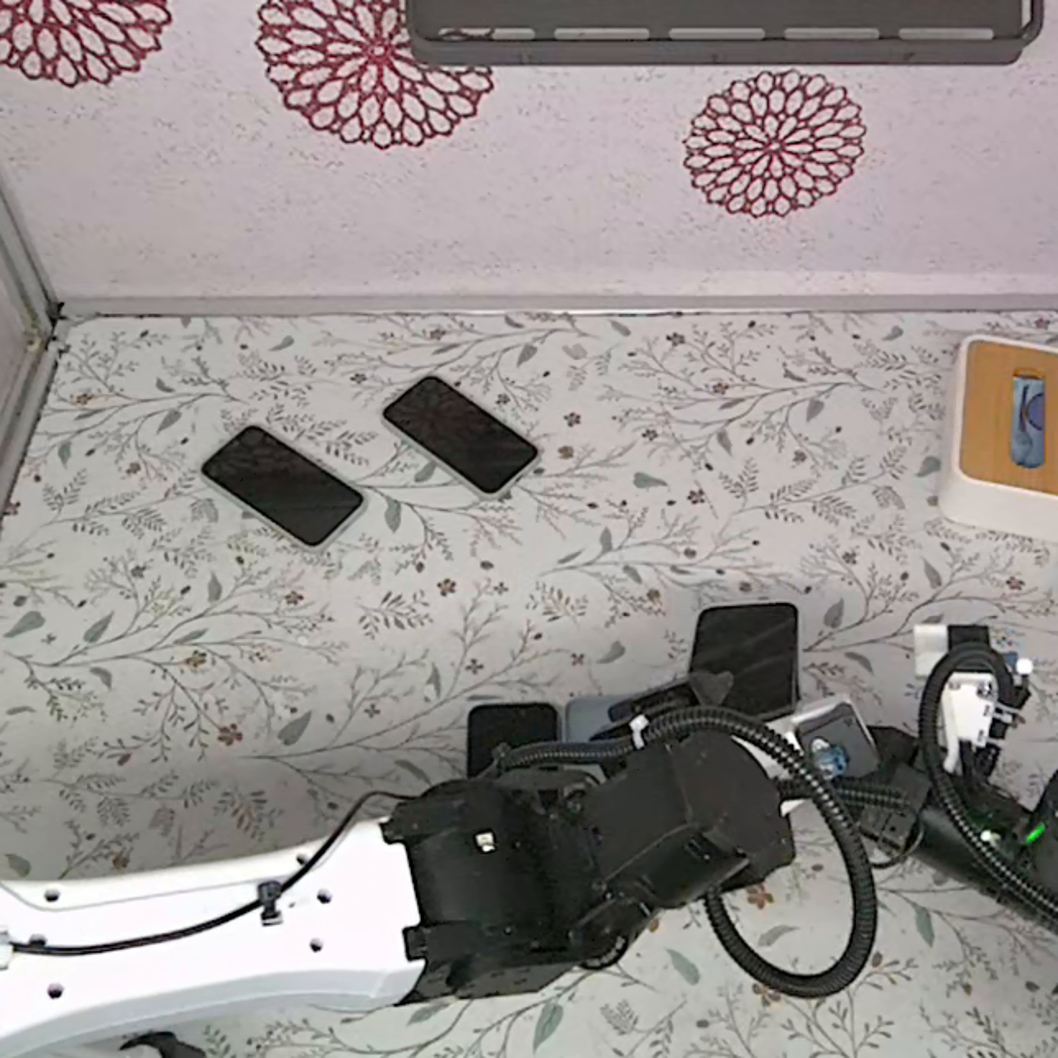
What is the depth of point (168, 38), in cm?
103.9
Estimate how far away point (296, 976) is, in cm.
48.2
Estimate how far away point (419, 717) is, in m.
0.957
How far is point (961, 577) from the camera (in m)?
1.043
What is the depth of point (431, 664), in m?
0.985
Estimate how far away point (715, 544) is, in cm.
105.9
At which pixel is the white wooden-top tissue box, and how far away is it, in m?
(1024, 426), 1.107 m
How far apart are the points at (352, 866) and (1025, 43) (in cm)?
77.4
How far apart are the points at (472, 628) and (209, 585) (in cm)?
22.6
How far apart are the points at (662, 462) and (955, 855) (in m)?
0.487
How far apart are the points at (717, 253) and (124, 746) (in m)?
0.721
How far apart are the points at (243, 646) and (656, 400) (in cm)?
43.9
